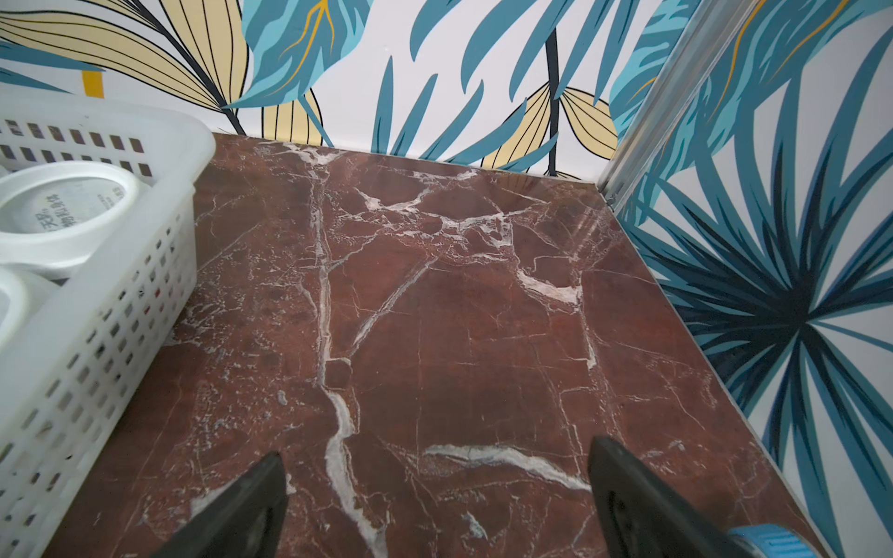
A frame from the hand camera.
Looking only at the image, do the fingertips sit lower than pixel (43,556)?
No.

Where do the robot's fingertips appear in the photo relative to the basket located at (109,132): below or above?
Below.

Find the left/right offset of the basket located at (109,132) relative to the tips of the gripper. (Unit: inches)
Left: 7.8in.

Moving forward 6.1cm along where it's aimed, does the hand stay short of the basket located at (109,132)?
Yes.

